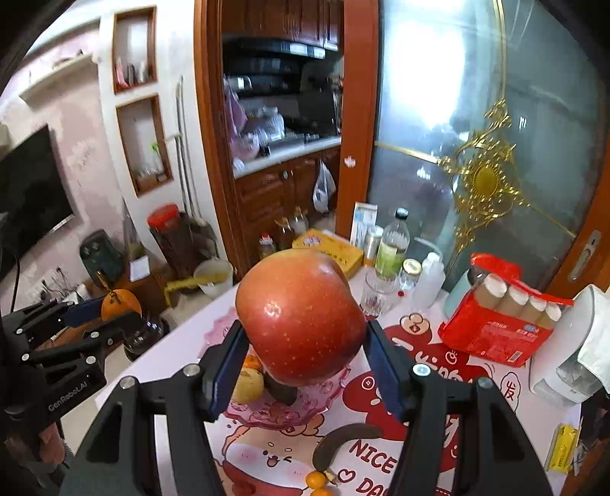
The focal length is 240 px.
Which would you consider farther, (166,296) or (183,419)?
(166,296)

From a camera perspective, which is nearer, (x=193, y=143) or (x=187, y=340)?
(x=187, y=340)

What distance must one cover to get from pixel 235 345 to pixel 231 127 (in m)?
1.23

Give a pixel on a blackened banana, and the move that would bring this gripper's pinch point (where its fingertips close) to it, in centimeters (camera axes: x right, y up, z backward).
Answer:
(343, 439), offset (6.2, -25.6, -17.3)

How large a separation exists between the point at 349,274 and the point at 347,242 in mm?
153

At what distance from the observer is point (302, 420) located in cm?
29.6

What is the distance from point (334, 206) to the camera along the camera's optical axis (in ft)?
7.03

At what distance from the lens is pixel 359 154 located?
0.57 metres

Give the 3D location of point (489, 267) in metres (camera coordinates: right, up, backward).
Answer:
(0.347, -0.009, -0.341)

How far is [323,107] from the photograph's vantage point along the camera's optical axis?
5.776 feet

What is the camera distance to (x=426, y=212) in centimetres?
55.4

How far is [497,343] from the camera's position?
1.187 feet

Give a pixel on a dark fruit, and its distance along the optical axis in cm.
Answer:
[280,389], 34.9 cm

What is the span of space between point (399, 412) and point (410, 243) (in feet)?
2.05

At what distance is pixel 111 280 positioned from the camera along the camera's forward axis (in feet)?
3.40

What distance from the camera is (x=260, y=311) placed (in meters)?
0.09

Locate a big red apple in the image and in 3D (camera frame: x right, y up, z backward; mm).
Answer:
(299,315), at (-2, -21, -91)

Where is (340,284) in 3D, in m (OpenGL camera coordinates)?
(0.016, -0.010, -0.106)

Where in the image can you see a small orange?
(317, 479)

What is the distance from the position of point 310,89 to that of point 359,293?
6.898 feet

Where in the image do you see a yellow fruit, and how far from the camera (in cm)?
[248, 385], 32.7 cm

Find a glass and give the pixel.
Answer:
(376, 296)

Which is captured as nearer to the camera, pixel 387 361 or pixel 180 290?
pixel 387 361
